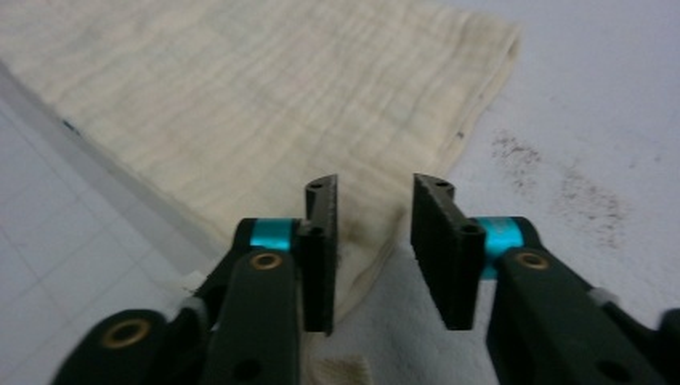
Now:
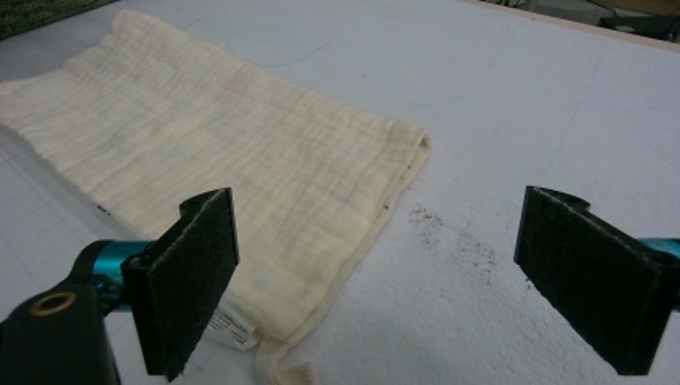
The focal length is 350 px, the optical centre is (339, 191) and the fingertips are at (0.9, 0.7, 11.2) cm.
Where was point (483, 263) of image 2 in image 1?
[602, 216]
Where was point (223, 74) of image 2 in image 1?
out of view
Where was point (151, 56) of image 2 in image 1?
out of view
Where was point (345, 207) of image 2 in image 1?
[403, 134]
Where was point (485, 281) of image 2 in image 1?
[606, 241]
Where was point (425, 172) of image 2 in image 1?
[511, 87]
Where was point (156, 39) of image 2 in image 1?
out of view
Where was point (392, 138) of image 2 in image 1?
[467, 38]
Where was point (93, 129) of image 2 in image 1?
[61, 21]
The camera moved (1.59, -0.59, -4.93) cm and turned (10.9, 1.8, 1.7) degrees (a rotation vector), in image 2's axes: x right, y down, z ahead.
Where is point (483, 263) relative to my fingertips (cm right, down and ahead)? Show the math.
In image 1: (602, 216)
Lens distortion: small
With the camera's turn undone = (602, 216) rotated by (-10.9, -1.8, -1.7) degrees = (594, 275)
Shift in x = 594 - 483 = 111 px
Pixels from centre = 594 - 339 = 255 px
Depth = (focal length * move right - pixels from centre * move ahead) / shift = (350 * 1.59 - 255 * (-4.93)) / 111 = (556.5 - (-1257.15)) / 111 = 1813.65 / 111 = 16.3 cm
Right of the camera = (x - centre x) * depth / focal length = (483 - 339) * 16.3 / 350 = 6.7 cm
Down from the camera = (y - centre y) * depth / focal length = (263 - 191) * 16.3 / 350 = 3.4 cm
Offset = (right, down, depth) - fingertips = (6.7, 3.4, 16.3) - (0.9, 0.7, 11.2) = (5.8, 2.7, 5.1) cm
Would closing now pinch that exact spot? no
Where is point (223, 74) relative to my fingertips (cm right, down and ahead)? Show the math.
In image 1: out of view, so can't triangulate
Depth ~ 26.9 cm
Right of the camera = (x - centre x) * depth / focal length = (223 - 339) * 26.9 / 350 = -8.9 cm
Down from the camera = (y - centre y) * depth / focal length = (74 - 191) * 26.9 / 350 = -9.0 cm
Offset = (right, down, depth) - fingertips = (-8.9, -9.0, 26.9) - (0.9, 0.7, 11.2) = (-9.8, -9.7, 15.7) cm
Would closing now pinch that exact spot? no
